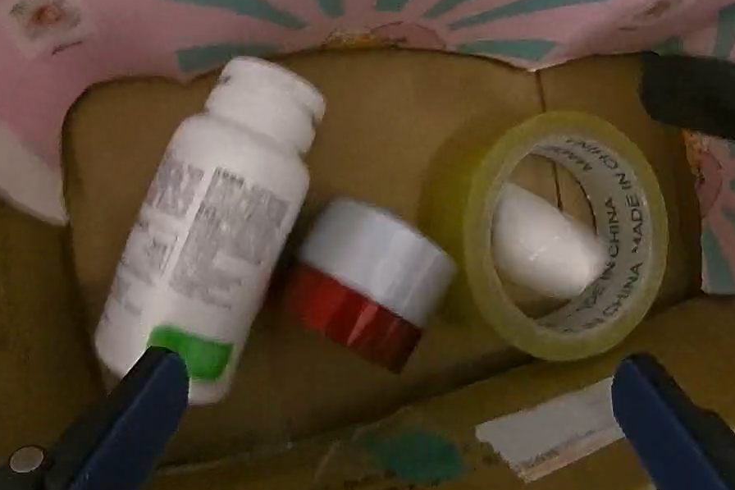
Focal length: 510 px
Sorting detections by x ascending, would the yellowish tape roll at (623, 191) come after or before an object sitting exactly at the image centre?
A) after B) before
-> A
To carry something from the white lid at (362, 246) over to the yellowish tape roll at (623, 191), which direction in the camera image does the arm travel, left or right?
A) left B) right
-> B
